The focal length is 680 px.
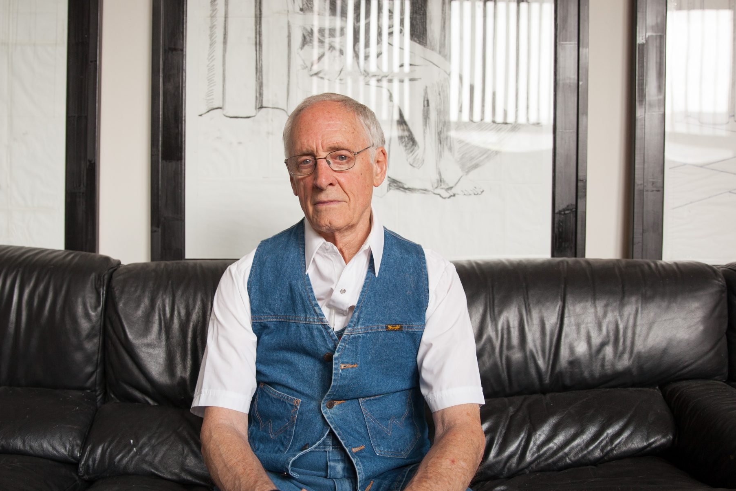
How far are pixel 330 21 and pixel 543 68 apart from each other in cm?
79

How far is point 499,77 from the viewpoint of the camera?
2495mm

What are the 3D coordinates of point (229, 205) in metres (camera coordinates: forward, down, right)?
(2.49, -0.15, -0.51)

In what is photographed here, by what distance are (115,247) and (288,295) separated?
124 centimetres

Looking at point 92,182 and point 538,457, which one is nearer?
point 538,457

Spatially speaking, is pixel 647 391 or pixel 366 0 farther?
pixel 366 0

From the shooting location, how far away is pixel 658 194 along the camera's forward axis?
2510 millimetres

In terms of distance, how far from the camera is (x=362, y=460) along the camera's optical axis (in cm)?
148

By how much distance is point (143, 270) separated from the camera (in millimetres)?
2144

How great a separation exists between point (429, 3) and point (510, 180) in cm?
70

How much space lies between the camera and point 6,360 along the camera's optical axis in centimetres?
206

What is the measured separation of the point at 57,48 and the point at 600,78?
2.00m

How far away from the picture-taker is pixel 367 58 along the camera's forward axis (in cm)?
247

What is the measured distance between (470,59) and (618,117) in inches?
23.6

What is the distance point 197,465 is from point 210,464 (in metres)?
0.45

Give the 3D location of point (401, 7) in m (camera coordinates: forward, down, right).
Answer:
(2.46, -0.85, 0.12)

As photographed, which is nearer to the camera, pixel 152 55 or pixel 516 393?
pixel 516 393

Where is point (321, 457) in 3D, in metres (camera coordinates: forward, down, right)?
(1.48, 0.47, -0.10)

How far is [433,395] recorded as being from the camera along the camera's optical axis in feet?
5.06

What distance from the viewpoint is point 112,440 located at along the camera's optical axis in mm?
1888

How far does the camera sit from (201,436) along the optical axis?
5.11 feet
